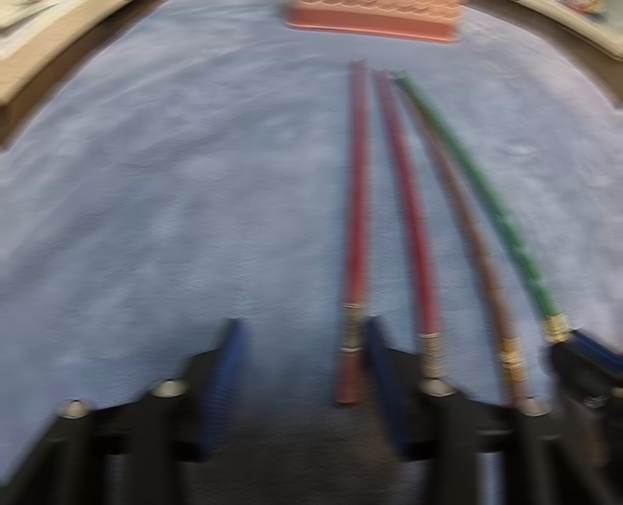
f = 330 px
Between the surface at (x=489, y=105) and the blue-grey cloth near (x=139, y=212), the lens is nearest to the blue-grey cloth near (x=139, y=212).
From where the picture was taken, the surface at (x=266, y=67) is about 22.3 centimetres away.
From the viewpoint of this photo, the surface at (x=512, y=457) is 5.9 centimetres away.
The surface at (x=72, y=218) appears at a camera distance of 14.3 centimetres.
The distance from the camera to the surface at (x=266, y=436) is 10.4 centimetres.
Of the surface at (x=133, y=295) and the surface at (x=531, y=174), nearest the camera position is the surface at (x=133, y=295).
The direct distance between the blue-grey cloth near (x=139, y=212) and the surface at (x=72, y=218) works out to 4.3 centimetres.
